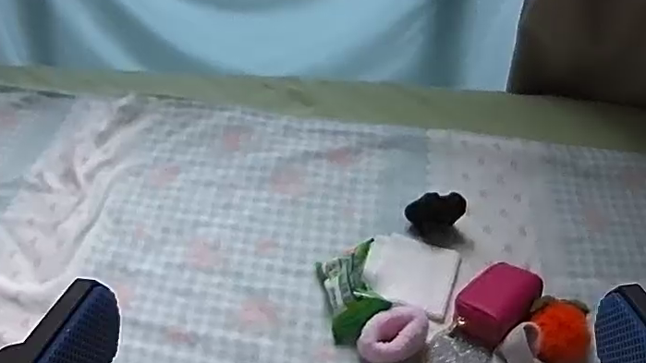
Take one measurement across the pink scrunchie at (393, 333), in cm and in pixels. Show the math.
Physical size ≈ 8.0 cm
Edges: (356, 344), (431, 325)
Size in pixels = √((431 - 356)² + (344 - 325)²) = 77 px
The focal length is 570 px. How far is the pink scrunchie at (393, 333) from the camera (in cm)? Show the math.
Distance from the camera = focal length · physical size / size in pixels = 570 · 8.0 / 77 = 59.2 cm
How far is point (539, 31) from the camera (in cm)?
93.3
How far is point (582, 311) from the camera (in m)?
0.60
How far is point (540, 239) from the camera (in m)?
0.72
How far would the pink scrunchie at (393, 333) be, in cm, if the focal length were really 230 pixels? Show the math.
Distance from the camera = focal length · physical size / size in pixels = 230 · 8.0 / 77 = 23.9 cm
